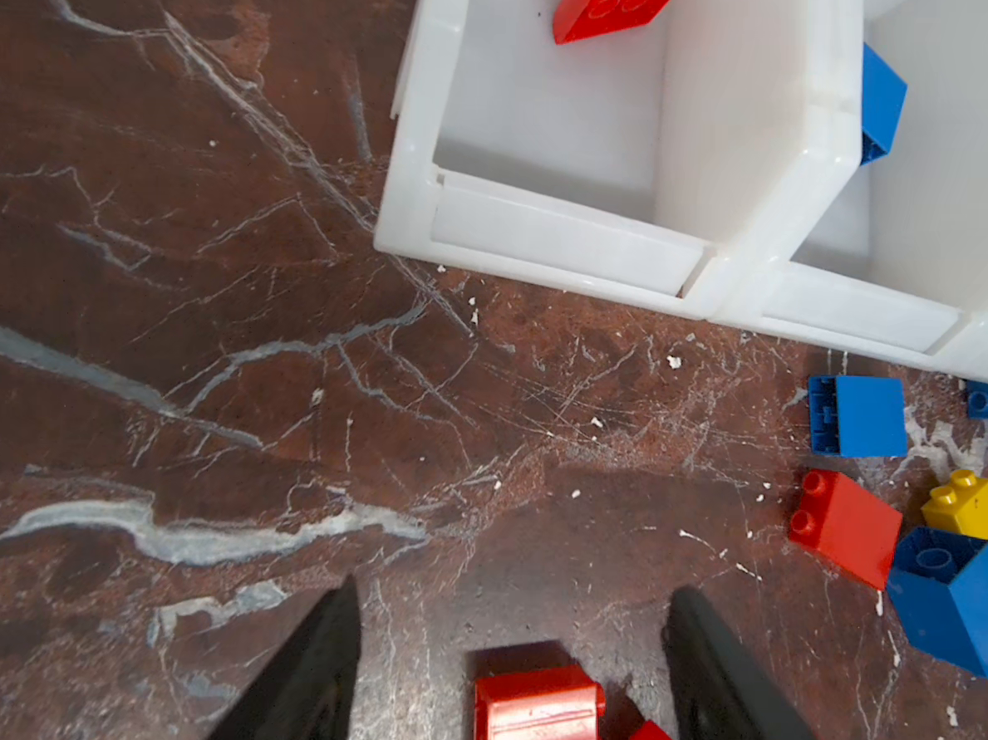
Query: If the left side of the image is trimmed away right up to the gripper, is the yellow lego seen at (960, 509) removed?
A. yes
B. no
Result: B
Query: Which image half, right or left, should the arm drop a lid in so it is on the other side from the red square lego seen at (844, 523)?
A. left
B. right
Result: A
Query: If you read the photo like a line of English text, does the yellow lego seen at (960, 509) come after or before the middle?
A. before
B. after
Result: B
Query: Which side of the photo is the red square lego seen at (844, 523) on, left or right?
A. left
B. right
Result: B
